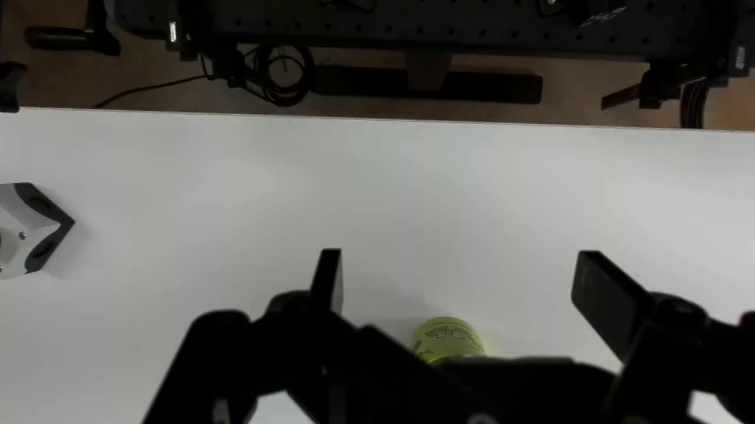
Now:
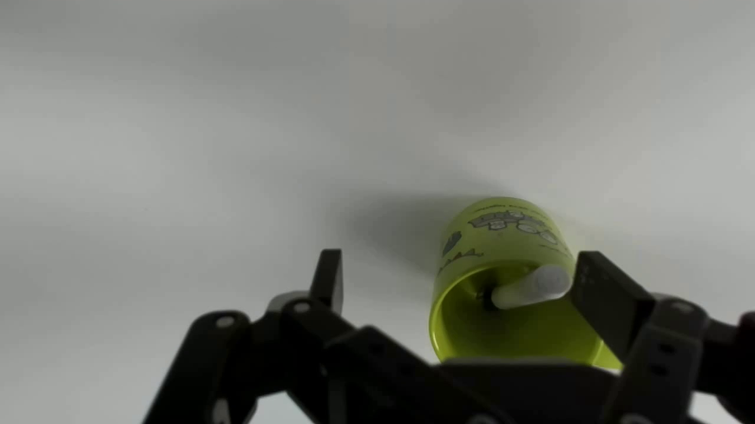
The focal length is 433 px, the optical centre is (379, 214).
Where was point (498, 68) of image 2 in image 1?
[435, 244]
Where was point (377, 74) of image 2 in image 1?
[367, 248]
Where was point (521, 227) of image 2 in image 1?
[454, 335]
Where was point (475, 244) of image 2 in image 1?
[429, 346]
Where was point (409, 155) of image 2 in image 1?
[387, 293]
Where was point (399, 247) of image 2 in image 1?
hidden
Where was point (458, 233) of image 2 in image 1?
[419, 340]
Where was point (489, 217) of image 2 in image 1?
[437, 329]
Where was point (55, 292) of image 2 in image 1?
[120, 405]
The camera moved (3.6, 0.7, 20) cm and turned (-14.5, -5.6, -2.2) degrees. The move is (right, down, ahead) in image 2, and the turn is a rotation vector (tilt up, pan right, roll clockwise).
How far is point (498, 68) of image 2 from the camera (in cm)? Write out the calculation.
In image 1: (435, 244)
Lens distortion: small
Corrected for the turn = (435, 244) rotated by (14.5, 5.6, 2.2) degrees = (481, 136)
Parallax in y = 136 − 68 = 68 px
Pixels from centre = 136 − 214 = -78 px
Depth = (focal length × move down − pixels from centre × move ahead) / parallax = (433 × 0.7 − (-78) × 20) / 68 = (303.1 − (-1560)) / 68 = 1863.1 / 68 = 27.4 cm
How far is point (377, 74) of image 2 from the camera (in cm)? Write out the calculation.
In image 1: (367, 248)
Lens distortion: small
Corrected for the turn = (367, 248) rotated by (14.5, 5.6, 2.2) degrees = (411, 138)
Parallax in y = 138 − 74 = 64 px
Pixels from centre = 138 − 214 = -76 px
Depth = (focal length × move down − pixels from centre × move ahead) / parallax = (433 × 0.7 − (-76) × 20) / 64 = (303.1 − (-1520)) / 64 = 1823.1 / 64 = 28.5 cm
